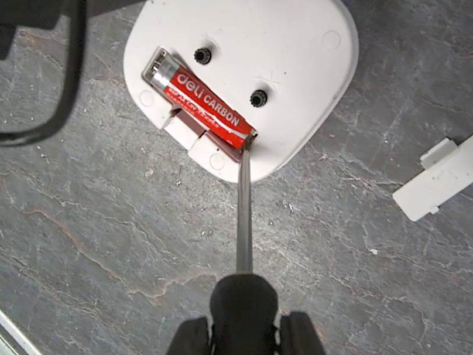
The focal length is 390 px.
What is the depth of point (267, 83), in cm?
16.6
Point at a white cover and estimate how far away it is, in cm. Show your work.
Position in the image: (456, 170)
Edge pixels: (437, 143), (466, 186)
Apparent size = √((466 − 437)² + (186 − 143)²) = 52 px
True size ≈ 2.4 cm
Depth = focal length × true size ÷ apparent size = 390 × 2.4 ÷ 52 = 18.0 cm
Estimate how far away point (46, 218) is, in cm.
25.6
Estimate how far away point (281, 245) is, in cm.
21.6
